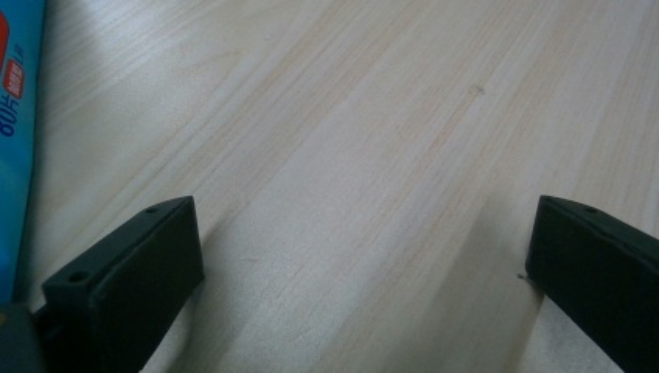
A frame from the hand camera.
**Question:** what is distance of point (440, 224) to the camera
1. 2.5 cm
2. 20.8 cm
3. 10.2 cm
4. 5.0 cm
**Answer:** 3

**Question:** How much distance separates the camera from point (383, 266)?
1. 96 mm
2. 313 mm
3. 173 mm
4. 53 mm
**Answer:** 1

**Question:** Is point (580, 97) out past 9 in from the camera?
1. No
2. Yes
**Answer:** 1

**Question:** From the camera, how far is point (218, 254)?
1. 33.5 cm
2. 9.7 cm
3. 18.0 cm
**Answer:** 2

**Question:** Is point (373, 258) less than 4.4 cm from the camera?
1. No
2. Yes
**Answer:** 1

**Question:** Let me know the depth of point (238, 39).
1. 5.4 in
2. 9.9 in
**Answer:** 1

